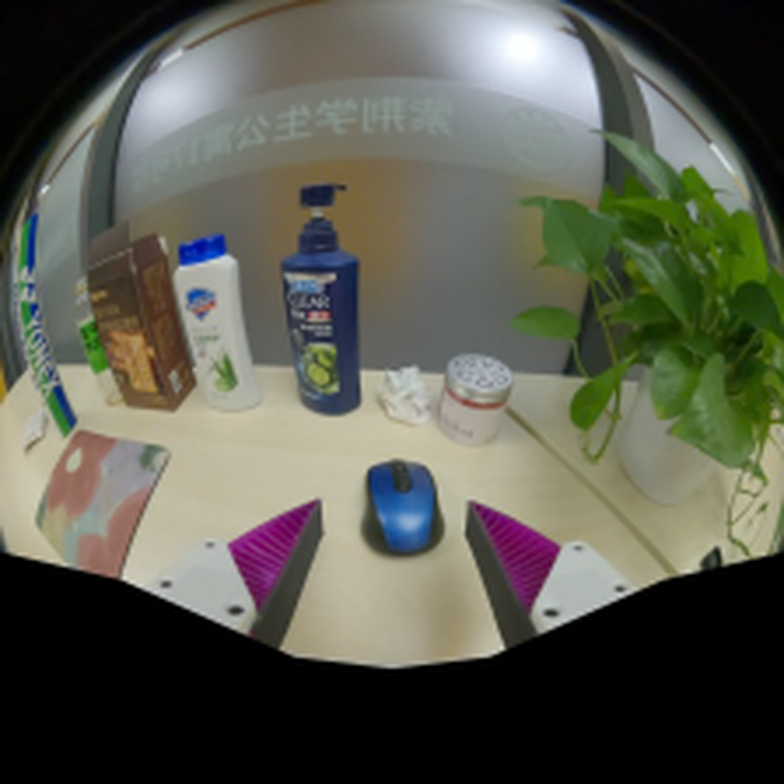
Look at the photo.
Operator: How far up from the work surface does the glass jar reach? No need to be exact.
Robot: 71 mm
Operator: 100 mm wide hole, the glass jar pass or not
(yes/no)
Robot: yes
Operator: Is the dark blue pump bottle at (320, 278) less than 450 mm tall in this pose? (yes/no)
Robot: yes
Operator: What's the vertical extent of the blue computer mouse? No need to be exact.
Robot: 39 mm
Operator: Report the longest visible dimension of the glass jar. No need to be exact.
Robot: 94 mm
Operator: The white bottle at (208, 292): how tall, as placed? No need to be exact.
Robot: 193 mm
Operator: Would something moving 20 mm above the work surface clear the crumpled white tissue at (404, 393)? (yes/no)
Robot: no
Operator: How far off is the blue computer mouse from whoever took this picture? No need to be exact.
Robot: 201 mm
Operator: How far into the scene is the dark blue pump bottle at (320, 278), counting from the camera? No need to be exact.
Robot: 247 mm
